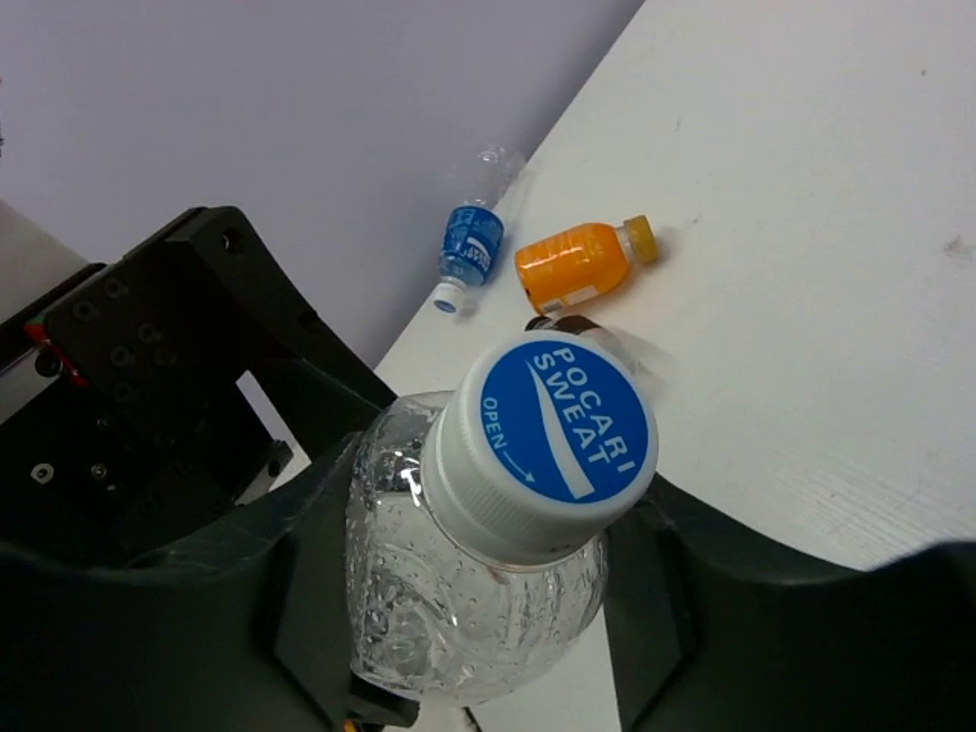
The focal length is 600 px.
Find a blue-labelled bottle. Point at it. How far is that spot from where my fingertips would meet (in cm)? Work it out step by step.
Where the fingertips would meet: pixel (482, 447), depth ≈ 14.9 cm
Blue-labelled bottle: pixel (476, 229), depth ≈ 64.6 cm
Ahead = object depth - fingertip depth = 64.6 - 14.9 = 49.7 cm
Right of the fingertips ≈ -0.7 cm
Down from the fingertips ≈ -16.5 cm
Straight-line distance = √(ahead² + right² + down²) = √(49.7² + (-0.7)² + (-16.5)²) = 52.4 cm
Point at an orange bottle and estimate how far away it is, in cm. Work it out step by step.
Pixel: (581, 263)
Edges: (523, 286), (652, 235)
Apparent size = √((652 - 523)² + (286 - 235)²) = 139 px
Real size ≈ 11.5 cm
Distance from the camera = focal length · real size / apparent size = 600 · 11.5 / 139 = 49.6 cm
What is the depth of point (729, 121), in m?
0.54
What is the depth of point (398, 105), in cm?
66.5
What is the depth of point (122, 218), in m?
0.58
